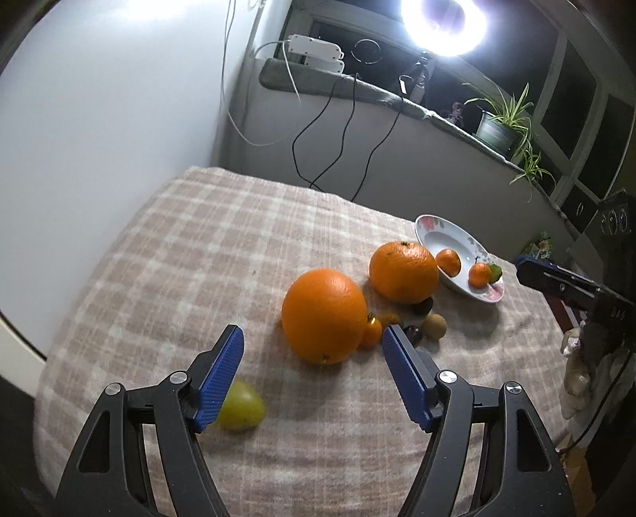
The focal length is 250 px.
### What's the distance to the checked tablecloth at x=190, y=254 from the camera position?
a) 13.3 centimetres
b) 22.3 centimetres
b)

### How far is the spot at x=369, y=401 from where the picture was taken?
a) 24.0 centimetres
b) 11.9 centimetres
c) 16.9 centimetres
c)

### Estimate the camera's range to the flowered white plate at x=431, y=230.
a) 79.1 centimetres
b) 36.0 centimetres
b)

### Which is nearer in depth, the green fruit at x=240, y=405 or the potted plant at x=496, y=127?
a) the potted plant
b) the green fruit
b)

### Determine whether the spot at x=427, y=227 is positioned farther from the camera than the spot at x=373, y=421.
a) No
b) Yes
b)

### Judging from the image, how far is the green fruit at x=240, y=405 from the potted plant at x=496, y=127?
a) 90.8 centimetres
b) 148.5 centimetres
a)

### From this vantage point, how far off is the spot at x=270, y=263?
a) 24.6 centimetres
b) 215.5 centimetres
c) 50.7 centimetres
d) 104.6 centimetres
a)

